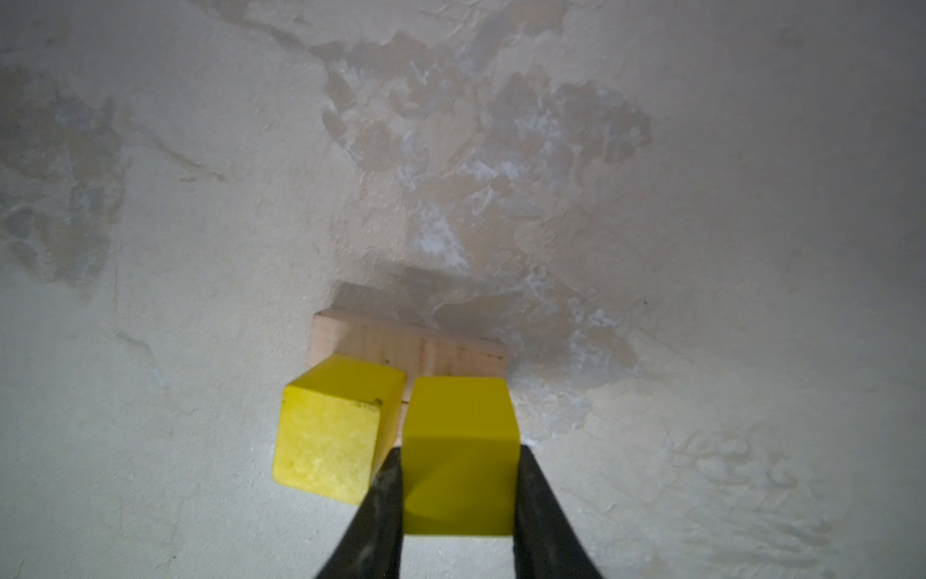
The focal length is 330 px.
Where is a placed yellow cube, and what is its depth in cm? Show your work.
Position in the image: (461, 439)
Edge pixels: (402, 455), (519, 457)
Apparent size = sqrt((519 - 402)**2 + (457 - 455)**2) = 117 px
Real size ~ 3.0 cm
Distance from the camera = focal length * real size / apparent size = 330 * 3.0 / 117 = 8.5 cm
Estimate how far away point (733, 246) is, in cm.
12.5
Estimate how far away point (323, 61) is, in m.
0.130
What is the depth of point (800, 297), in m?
0.125
